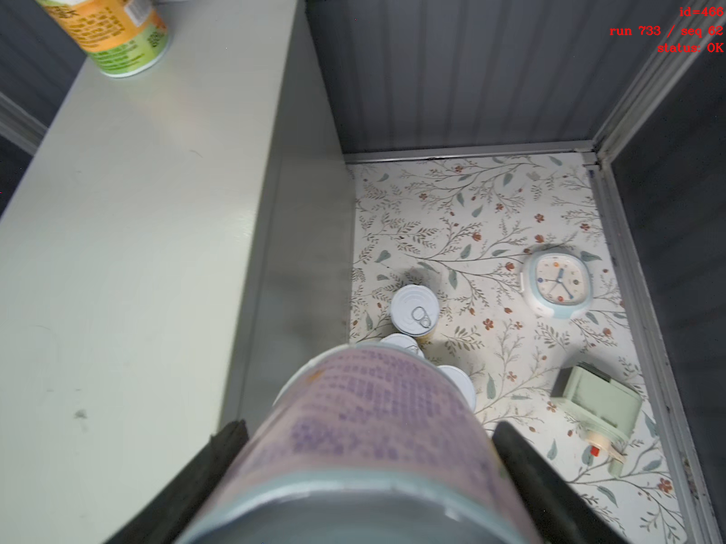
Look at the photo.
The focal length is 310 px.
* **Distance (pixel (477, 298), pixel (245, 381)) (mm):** 421
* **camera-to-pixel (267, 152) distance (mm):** 223
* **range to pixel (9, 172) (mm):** 651
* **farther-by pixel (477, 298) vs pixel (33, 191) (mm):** 270
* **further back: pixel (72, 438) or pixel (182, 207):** pixel (182, 207)
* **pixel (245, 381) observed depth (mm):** 186
